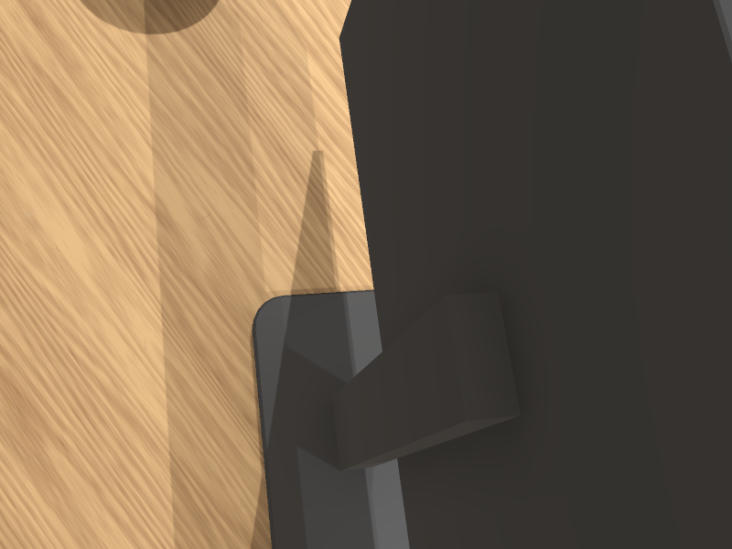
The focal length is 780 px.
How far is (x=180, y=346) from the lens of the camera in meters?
0.59

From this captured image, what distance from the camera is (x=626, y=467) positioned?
0.26 meters

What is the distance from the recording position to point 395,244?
0.50 m

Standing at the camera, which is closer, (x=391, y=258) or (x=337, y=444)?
(x=391, y=258)

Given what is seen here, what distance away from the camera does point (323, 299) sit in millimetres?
616

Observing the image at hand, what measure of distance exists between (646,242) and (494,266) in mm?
116

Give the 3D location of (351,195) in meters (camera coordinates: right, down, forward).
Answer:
(-0.012, -0.067, 0.661)

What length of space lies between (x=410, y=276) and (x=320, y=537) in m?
0.21

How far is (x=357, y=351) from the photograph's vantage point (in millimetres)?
609

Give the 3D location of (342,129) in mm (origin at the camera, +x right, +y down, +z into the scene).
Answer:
(-20, -125, 678)

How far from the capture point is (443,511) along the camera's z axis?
44.3 cm

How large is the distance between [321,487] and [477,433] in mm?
217

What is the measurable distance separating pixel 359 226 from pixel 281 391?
155 mm

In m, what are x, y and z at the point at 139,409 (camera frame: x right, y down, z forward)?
(-0.164, 0.098, 0.569)

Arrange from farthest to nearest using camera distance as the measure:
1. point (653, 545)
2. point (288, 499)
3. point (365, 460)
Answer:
point (288, 499)
point (365, 460)
point (653, 545)

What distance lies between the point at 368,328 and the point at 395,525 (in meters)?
0.15

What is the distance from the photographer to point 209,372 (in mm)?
588

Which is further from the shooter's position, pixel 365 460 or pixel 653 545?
pixel 365 460

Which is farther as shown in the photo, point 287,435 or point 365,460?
point 287,435

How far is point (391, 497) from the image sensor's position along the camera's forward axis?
0.58 m

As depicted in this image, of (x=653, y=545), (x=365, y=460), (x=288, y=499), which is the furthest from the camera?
(x=288, y=499)

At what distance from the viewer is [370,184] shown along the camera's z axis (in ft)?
1.82

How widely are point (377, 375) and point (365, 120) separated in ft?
0.64
